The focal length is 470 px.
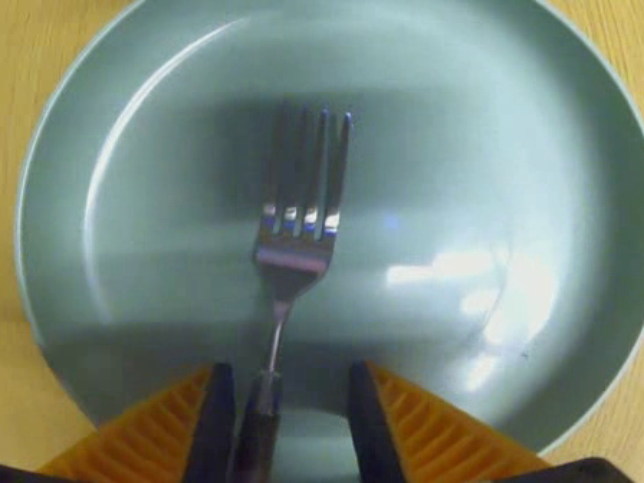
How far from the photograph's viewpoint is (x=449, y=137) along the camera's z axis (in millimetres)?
147

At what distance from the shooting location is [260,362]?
0.151m

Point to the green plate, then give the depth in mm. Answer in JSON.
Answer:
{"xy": [168, 86], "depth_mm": 146}

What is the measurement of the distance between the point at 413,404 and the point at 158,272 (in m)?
0.093

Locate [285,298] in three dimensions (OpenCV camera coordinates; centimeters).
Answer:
(-1.1, 2.0, 14.6)

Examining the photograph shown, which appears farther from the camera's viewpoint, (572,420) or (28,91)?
(28,91)

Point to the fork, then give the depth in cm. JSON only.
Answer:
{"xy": [295, 230], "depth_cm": 14.2}

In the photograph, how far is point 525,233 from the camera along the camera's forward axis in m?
0.147

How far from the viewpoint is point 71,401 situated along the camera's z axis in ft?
0.543

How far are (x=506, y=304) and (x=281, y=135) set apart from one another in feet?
0.321

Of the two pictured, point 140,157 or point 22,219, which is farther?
point 140,157

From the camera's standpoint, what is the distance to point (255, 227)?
15.0cm

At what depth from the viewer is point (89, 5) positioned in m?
0.156

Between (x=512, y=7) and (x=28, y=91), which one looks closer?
(x=512, y=7)

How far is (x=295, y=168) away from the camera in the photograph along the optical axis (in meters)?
0.143

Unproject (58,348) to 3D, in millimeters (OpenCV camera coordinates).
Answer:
(-84, 42, 132)

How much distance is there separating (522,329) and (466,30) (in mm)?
117

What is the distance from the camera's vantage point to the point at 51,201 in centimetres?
13.6

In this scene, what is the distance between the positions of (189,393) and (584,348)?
0.127 metres
